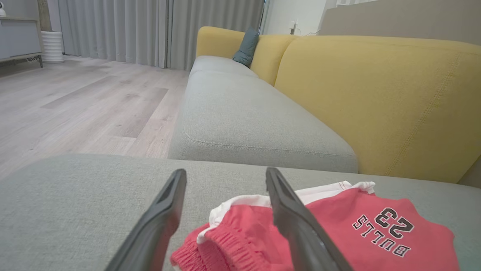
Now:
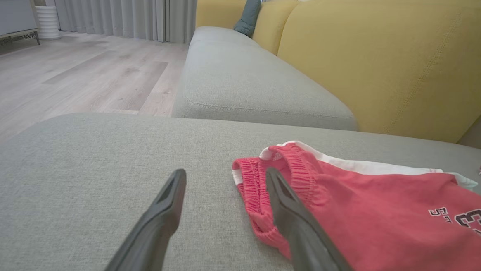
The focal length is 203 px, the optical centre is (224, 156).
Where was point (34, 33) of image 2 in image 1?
[38, 56]
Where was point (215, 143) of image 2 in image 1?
[214, 198]
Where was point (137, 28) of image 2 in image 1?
[140, 55]
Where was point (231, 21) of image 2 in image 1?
[230, 51]
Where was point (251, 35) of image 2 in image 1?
[249, 65]
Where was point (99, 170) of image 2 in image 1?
[85, 238]
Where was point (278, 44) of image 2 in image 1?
[275, 75]
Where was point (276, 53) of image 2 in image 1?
[274, 84]
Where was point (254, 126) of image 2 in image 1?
[255, 173]
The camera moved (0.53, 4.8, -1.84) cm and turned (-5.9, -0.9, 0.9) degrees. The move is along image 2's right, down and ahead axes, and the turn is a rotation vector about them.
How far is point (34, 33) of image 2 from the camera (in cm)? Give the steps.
In image 1: (38, 56)
Lens distortion: too large to triangulate
Depth ≈ 215.2 cm
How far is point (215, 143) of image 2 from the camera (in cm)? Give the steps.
In image 1: (214, 198)
Lens distortion: small
With the camera's turn undone = (214, 198) rotated by (5.9, 0.9, -0.9) degrees = (218, 177)
Parallax in y = 177 - 143 = 34 px
Pixels from centre = 177 - 156 = 21 px
Depth = (focal length × move down - pixels from centre × move ahead) / parallax = (203 × 4.8 - 21 × (-1.84)) / 34 = (974.4 - (-38.64)) / 34 = 1013.04 / 34 = 29.8 cm
